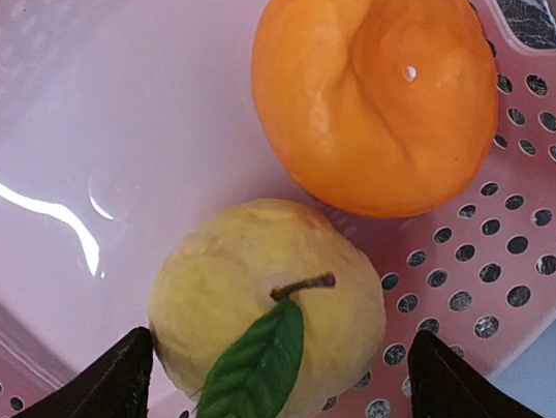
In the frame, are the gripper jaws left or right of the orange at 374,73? Left.
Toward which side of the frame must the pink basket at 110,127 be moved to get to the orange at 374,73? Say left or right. Right.
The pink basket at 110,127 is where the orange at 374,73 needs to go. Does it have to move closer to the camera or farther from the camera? Farther.
